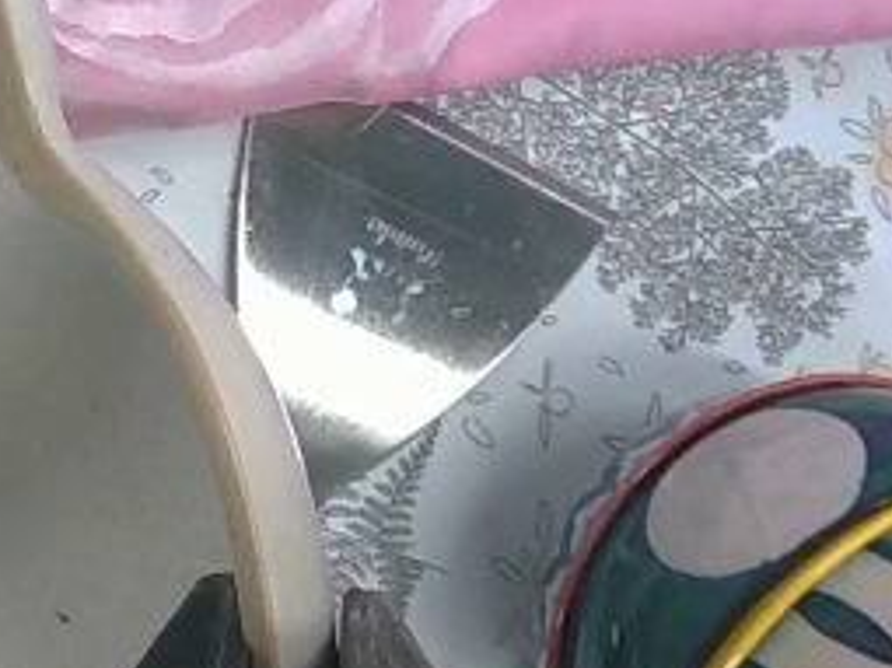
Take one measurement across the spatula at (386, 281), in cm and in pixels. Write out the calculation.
Actual span ≈ 7.5 cm
Edge pixels: (242, 137), (482, 377)
Span in the image = √((482 - 242)² + (377 - 137)²) = 339 px
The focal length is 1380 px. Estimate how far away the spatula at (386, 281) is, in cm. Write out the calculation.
Depth = focal length × actual span / span in the image = 1380 × 7.5 / 339 = 30.5 cm
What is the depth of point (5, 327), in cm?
16.8
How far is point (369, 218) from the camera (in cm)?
29.9
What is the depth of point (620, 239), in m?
0.32
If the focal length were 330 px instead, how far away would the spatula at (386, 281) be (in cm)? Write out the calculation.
Depth = focal length × actual span / span in the image = 330 × 7.5 / 339 = 7.3 cm
